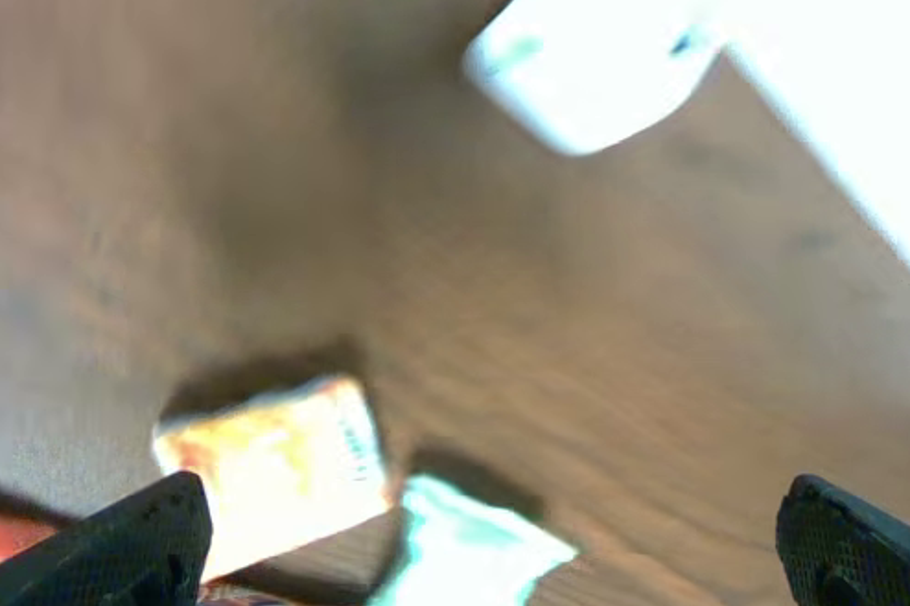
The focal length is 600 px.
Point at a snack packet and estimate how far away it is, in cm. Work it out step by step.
Location: (282, 454)
Edges: (249, 400), (303, 543)
Size in the image = sqrt((303 - 249)^2 + (543 - 400)^2) = 153 px
Physical size ≈ 5.7 cm
Distance = focal length * physical size / size in the image = 600 * 5.7 / 153 = 22.4 cm
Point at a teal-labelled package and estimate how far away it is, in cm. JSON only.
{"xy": [478, 557], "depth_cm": 25.3}
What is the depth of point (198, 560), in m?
0.100
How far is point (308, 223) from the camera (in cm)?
23.1
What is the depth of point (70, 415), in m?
0.190
